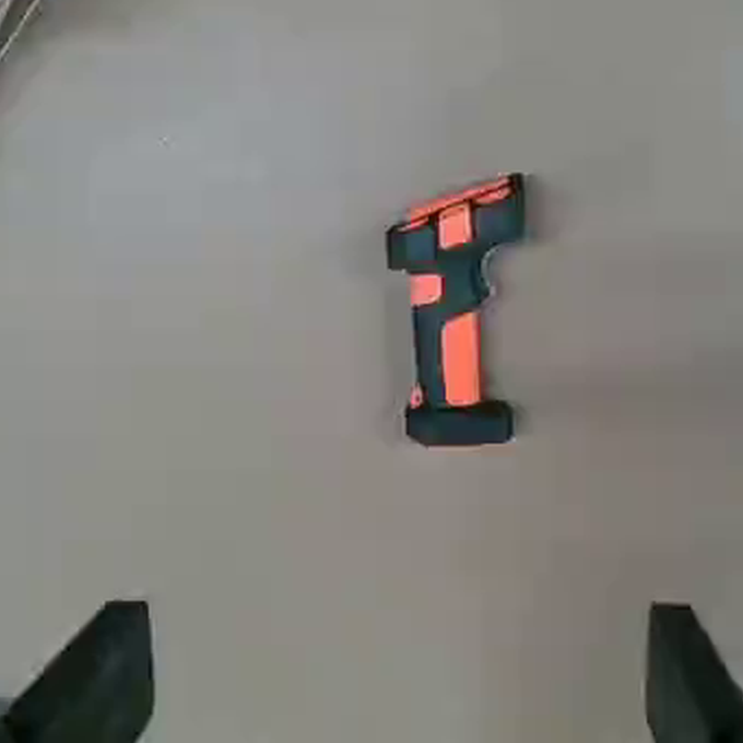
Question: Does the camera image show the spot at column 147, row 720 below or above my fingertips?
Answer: below

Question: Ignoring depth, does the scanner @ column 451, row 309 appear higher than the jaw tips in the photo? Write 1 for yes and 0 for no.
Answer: 1

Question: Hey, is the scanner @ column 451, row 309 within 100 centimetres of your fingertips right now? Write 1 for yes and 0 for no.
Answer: 1

